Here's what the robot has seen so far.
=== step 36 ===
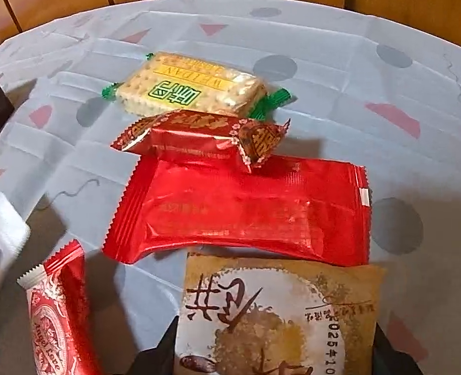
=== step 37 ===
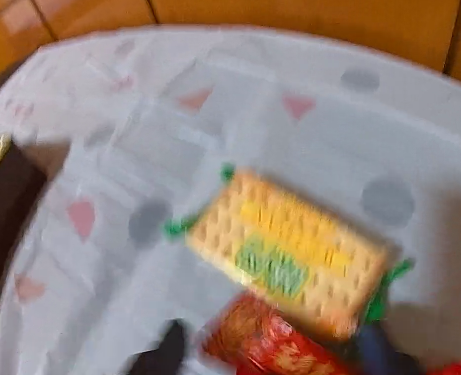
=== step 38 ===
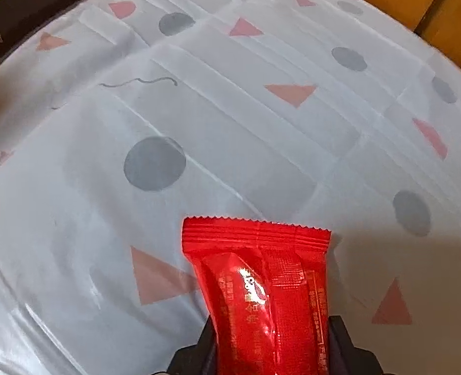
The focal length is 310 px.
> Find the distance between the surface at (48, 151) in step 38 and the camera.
The camera is 147 millimetres from the surface at (48, 151) in step 38.
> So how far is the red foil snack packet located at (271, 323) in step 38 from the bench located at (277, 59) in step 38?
About 171 millimetres, straight-line.
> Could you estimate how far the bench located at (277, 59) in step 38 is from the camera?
I'd say 200 millimetres.
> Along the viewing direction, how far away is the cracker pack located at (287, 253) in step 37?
Somewhere near 128 millimetres.
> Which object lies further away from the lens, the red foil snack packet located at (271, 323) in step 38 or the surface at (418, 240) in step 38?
That's the surface at (418, 240) in step 38.
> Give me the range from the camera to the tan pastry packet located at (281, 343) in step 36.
Somewhere near 90 millimetres.
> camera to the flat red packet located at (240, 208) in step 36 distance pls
About 127 millimetres.
